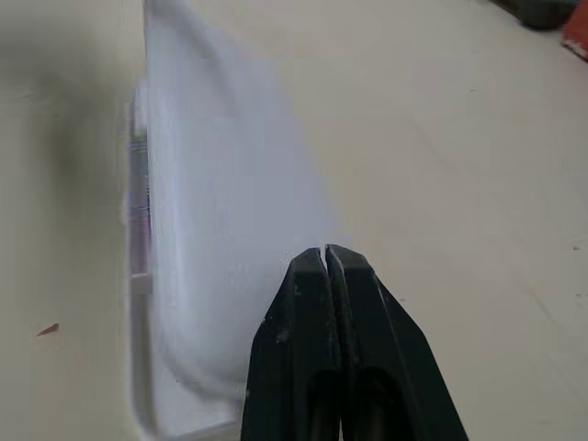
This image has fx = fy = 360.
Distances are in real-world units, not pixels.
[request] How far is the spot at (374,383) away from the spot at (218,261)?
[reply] Around 0.059 m
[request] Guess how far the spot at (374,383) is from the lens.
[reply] Around 0.059 m
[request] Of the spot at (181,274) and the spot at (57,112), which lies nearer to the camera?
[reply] The spot at (181,274)
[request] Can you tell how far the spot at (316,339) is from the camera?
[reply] Around 0.063 m
